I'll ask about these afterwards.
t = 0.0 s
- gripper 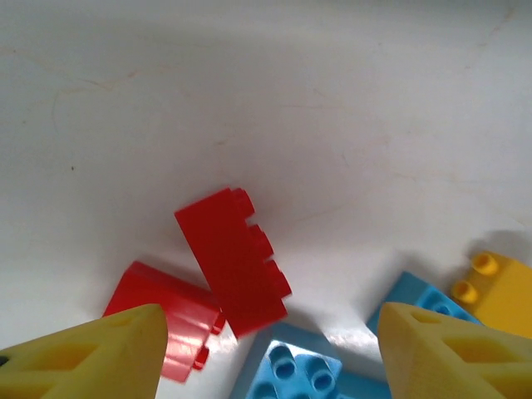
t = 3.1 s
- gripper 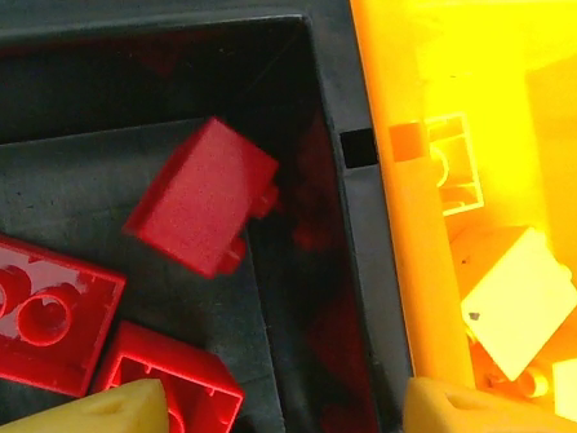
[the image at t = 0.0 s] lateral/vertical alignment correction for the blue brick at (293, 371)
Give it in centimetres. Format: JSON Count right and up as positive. {"right_cm": 0.8, "up_cm": -3.8}
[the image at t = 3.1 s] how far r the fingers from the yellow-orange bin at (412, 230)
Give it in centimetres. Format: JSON {"estimate_cm": 4.0}
